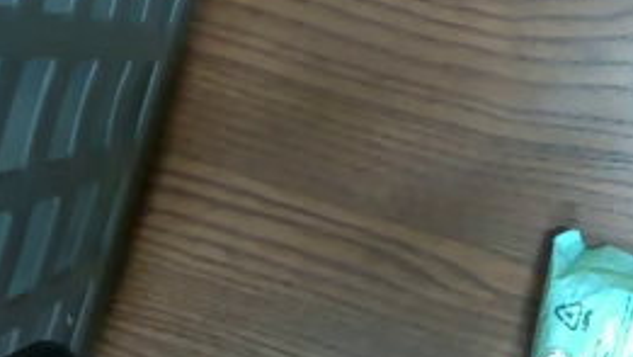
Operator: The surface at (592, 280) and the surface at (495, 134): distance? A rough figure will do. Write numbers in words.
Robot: Sixty-one millimetres
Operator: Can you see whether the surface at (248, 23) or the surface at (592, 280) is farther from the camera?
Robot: The surface at (248, 23)
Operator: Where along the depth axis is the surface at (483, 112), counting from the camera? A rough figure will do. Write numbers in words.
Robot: Two hundred seventy-five millimetres
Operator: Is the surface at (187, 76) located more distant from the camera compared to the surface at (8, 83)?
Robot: Yes
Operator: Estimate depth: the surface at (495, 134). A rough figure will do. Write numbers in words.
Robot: Two hundred seventy-five millimetres
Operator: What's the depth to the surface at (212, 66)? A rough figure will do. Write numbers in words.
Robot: Two hundred ninety-eight millimetres
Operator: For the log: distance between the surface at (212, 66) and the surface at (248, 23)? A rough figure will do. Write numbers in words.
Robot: Twenty-one millimetres
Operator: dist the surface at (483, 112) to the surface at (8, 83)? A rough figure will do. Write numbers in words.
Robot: One hundred fifty-one millimetres
